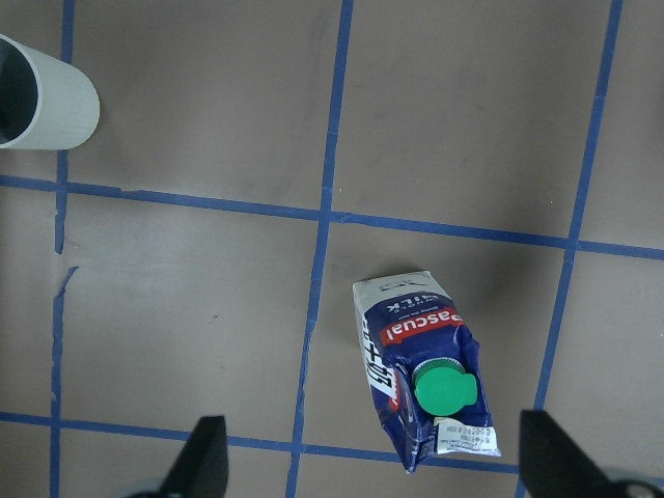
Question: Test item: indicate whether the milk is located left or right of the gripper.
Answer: right

